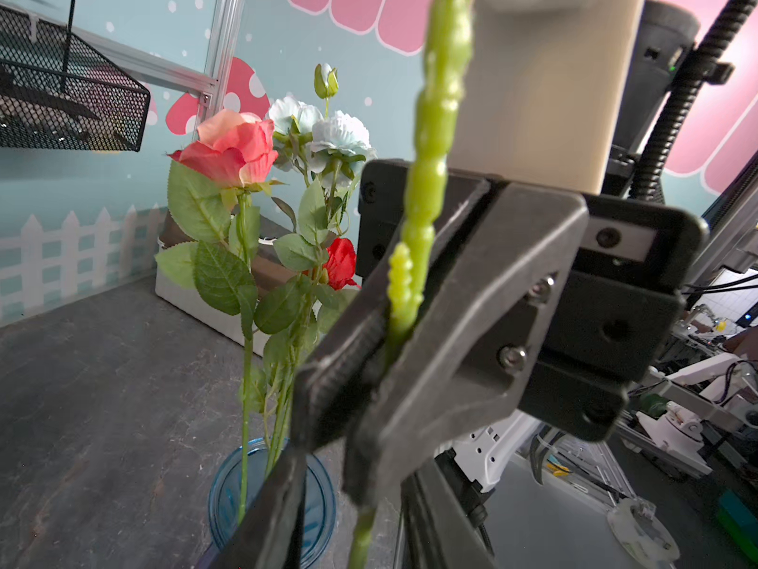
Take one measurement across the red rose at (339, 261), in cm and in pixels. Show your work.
Physical size ≈ 4.9 cm
Edge pixels: (339, 238), (340, 289)
Size in the image = √((340 − 339)² + (289 − 238)²) = 51 px
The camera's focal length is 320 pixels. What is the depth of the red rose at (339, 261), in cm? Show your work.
Distance = focal length × physical size ÷ size in the image = 320 × 4.9 ÷ 51 = 30.7 cm
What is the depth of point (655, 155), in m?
0.14
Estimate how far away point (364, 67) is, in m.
0.65
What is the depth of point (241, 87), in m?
0.73
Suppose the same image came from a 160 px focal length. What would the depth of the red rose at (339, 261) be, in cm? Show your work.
Distance = focal length × physical size ÷ size in the image = 160 × 4.9 ÷ 51 = 15.4 cm
